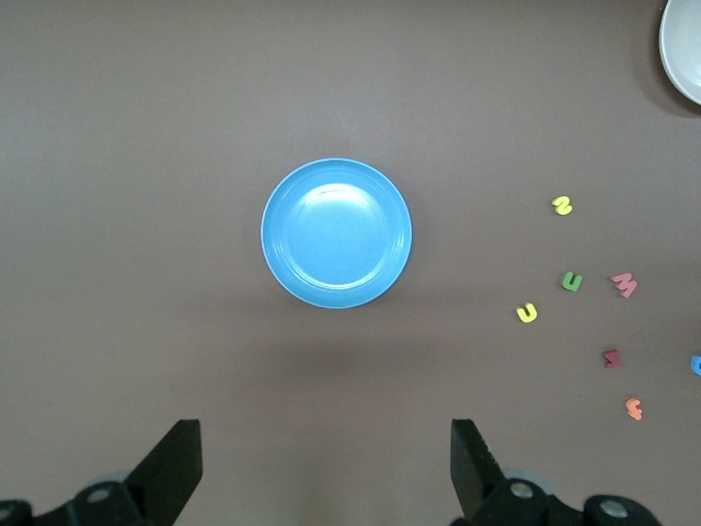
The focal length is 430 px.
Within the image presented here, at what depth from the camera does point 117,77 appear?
550 millimetres

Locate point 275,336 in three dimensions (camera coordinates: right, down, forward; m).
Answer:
(-0.111, 0.098, 0.602)

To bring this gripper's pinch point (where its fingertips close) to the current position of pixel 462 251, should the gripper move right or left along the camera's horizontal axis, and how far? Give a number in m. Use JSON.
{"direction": "right", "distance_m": 0.160}

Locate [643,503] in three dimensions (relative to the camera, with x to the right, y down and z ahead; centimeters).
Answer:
(44.1, 35.9, 64.2)

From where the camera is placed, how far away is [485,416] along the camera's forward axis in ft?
2.04

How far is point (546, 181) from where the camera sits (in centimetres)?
57.3

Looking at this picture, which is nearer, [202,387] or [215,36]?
[215,36]

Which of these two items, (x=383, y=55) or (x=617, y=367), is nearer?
(x=383, y=55)

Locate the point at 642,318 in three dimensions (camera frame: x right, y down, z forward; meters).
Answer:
(0.412, 0.072, 0.601)

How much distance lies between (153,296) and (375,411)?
1.166 feet

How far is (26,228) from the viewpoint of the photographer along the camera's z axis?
57.8 centimetres

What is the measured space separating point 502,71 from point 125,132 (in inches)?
19.85

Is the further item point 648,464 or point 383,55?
point 648,464

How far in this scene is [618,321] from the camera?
0.60m

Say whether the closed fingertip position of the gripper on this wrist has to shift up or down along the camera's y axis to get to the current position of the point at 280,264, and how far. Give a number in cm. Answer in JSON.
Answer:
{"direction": "up", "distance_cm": 6.6}

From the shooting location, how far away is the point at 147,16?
0.54 metres

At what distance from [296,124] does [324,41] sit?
0.11 metres

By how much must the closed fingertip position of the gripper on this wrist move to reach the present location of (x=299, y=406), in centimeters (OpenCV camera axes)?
(-6.9, 13.9, 45.2)

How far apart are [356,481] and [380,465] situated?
1.77 inches

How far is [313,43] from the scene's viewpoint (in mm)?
546

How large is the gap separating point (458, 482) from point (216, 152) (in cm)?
52.9

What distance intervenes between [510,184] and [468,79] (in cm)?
15.0

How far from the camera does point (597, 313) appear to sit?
0.60 m

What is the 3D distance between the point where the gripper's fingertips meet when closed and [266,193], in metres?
0.45

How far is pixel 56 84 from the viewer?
552 millimetres
